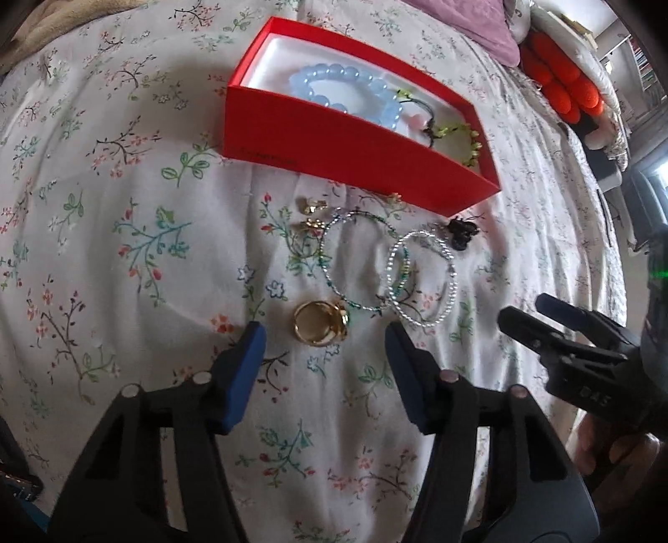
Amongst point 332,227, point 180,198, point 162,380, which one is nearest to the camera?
point 162,380

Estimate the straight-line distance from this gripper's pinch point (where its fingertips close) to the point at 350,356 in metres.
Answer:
0.03

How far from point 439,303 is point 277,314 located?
11.1cm

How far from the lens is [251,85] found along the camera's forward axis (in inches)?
4.45

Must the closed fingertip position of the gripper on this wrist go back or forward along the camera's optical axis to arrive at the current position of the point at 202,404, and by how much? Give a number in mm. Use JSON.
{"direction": "back", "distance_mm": 67}

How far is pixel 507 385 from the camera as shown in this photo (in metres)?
0.17

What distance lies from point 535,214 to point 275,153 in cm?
33.0

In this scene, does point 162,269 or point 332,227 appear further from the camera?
point 332,227

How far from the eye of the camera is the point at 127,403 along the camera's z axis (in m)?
0.05

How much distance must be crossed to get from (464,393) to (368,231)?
114 mm

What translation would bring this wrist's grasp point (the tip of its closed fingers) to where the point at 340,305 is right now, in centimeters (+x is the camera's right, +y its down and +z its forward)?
(1.0, -1.1, 1.3)

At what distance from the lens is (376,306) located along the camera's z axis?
0.490 ft

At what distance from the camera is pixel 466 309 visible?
17.4 centimetres

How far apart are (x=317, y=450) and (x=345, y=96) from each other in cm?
20.6

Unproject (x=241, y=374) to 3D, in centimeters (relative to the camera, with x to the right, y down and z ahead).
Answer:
(-2.8, 3.8, 8.0)

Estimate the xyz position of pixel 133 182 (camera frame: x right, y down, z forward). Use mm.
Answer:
(-108, -46, 112)

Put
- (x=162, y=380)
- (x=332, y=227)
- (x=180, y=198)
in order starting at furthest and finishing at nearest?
(x=332, y=227), (x=180, y=198), (x=162, y=380)

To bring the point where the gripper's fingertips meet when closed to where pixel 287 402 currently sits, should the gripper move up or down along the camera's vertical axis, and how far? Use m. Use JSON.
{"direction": "down", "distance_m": 0.036}

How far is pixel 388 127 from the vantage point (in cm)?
13.5

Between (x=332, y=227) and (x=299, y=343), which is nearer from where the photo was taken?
(x=299, y=343)

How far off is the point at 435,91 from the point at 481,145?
0.06 meters

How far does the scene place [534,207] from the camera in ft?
0.84

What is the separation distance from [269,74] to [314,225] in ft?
0.33

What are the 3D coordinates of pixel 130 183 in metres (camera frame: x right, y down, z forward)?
(-0.110, -0.046, 0.111)

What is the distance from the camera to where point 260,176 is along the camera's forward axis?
0.14m

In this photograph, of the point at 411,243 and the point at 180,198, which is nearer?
the point at 180,198

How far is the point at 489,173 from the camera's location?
0.15 meters
